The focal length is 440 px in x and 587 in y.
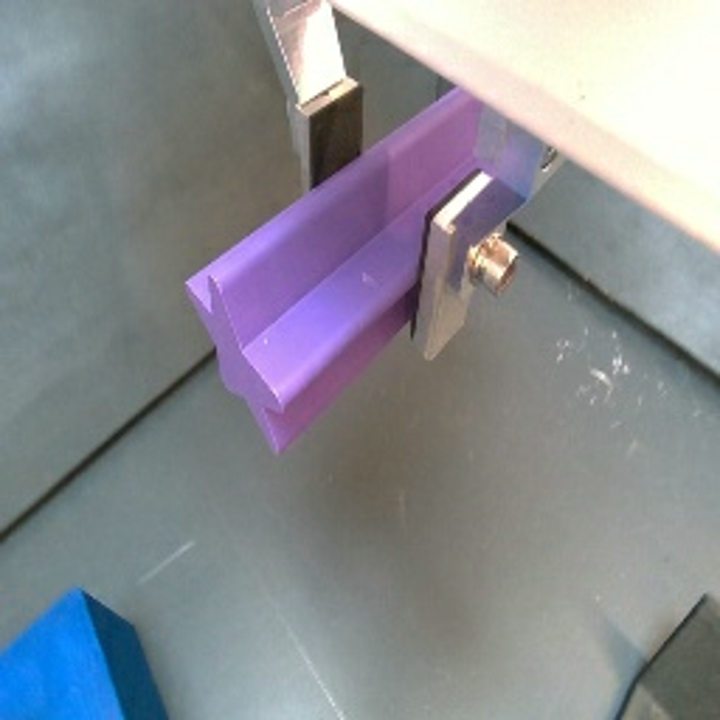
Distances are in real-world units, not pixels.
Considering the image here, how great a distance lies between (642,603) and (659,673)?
0.03 m

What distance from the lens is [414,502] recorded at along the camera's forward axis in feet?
0.78

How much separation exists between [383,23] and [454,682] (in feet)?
0.65

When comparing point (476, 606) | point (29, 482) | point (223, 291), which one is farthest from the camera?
point (29, 482)

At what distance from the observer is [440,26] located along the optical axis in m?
0.07

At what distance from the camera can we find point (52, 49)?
230 mm

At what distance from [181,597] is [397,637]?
4.23 inches

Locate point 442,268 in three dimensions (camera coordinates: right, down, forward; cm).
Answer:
(2.5, -1.9, 11.9)

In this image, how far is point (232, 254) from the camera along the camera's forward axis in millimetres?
113

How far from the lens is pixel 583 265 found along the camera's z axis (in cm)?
29.7

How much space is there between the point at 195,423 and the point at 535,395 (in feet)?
0.67

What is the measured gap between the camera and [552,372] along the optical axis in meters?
0.27

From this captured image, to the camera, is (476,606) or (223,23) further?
(223,23)

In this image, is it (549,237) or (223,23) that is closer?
(223,23)

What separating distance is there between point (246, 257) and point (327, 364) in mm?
29

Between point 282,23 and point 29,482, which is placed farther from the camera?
point 29,482

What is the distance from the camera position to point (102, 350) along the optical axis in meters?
0.25

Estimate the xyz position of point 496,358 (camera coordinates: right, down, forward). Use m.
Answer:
(0.091, -0.002, 0.278)

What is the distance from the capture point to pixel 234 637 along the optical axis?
0.21 m

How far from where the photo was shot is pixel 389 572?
22.0 cm

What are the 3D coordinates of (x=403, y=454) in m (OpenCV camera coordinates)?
(0.029, 0.039, 0.250)

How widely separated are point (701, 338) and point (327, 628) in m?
0.25

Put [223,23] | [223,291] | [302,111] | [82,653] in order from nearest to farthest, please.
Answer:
[223,291]
[302,111]
[82,653]
[223,23]
